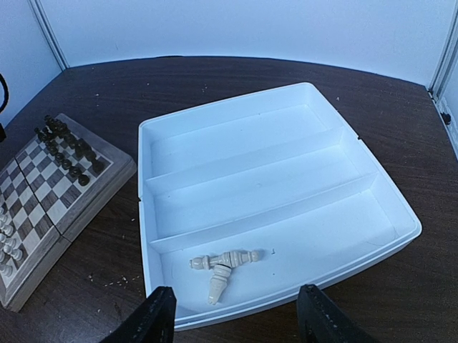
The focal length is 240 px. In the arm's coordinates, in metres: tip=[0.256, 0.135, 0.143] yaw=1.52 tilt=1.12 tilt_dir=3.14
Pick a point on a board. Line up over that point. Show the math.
Board: at (48, 209)
Spot straight below the gripper: (253, 322)
Error right in the picture ≈ -0.273 m
Error up in the picture ≈ 0.117 m
Picture right, in the arm's axes = (cos(yaw), sin(yaw)) = (cos(1.52), sin(1.52)) = (0.051, 0.999)
Picture up, in the arm's axes = (-sin(yaw), cos(yaw)) = (-0.999, 0.051)
Move = error right × picture right + error up × picture up = -0.273 × (0.051, 0.999) + 0.117 × (-0.999, 0.051) = (-0.131, -0.267) m
New position = tip + move = (0.256, 0.135) + (-0.131, -0.267) = (0.125, -0.132) m
Length of the move = √((-0.131)² + (-0.267)²) = 0.297 m
Lined up before moving (within 0.02 m)? 0.297 ≥ 0.02, so no
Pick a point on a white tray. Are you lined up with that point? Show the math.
White tray: at (265, 171)
Spot straight below the gripper: (253, 322)
Error right in the picture ≈ 0.024 m
Error up in the picture ≈ 0.174 m
Picture right, in the arm's axes = (cos(yaw), sin(yaw)) = (cos(1.52), sin(1.52)) = (0.051, 0.999)
Picture up, in the arm's axes = (-sin(yaw), cos(yaw)) = (-0.999, 0.051)
Move = error right × picture right + error up × picture up = 0.024 × (0.051, 0.999) + 0.174 × (-0.999, 0.051) = (-0.173, 0.033) m
New position = tip + move = (0.256, 0.135) + (-0.173, 0.033) = (0.083, 0.168) m
Length of the move = √((-0.173)² + 0.033²) = 0.176 m
Lined up (within 0.02 m)? 0.176 ≥ 0.02, so no
